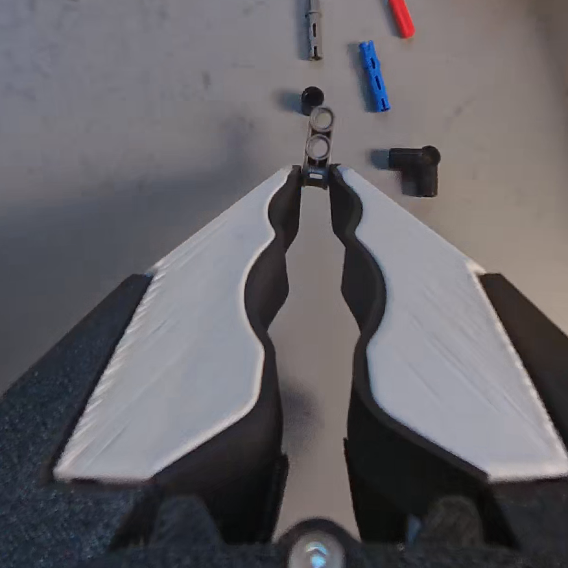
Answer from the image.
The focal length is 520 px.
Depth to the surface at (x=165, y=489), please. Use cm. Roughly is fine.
approximately 7 cm
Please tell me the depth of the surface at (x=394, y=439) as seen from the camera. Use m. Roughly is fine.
approximately 0.07 m
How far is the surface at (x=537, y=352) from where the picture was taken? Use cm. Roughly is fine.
approximately 8 cm
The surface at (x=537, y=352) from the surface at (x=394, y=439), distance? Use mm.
approximately 27 mm
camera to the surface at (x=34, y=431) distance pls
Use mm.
approximately 73 mm
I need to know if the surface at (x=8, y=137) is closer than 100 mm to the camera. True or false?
false
